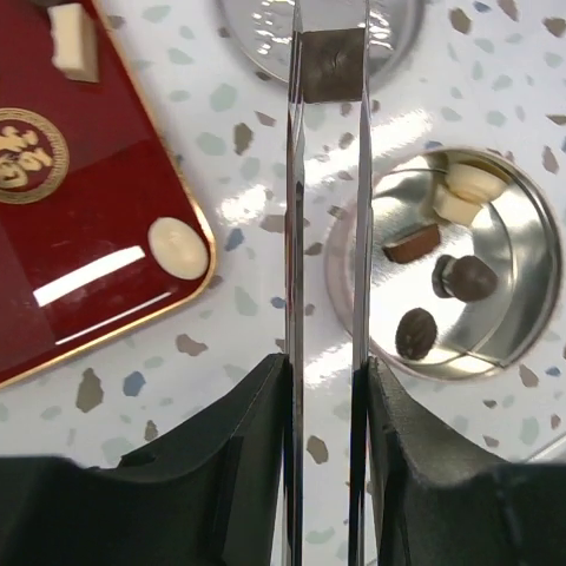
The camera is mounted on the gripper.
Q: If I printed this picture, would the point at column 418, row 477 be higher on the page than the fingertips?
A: No.
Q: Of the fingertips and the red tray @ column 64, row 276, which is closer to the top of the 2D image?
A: The red tray @ column 64, row 276 is nearer the top of the 2D image than the fingertips.
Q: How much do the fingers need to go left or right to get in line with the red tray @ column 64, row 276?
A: Best guess: 162 millimeters to the left.
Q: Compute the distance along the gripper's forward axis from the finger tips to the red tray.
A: Still 106 millimeters.
